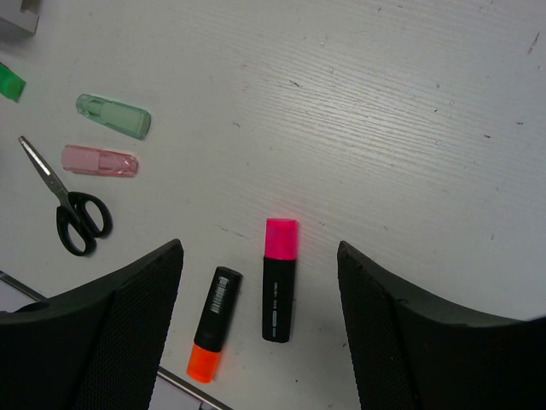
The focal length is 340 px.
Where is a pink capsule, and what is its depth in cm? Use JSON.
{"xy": [80, 160], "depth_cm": 33.4}
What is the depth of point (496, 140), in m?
0.240
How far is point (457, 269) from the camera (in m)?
0.250
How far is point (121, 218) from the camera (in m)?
0.336
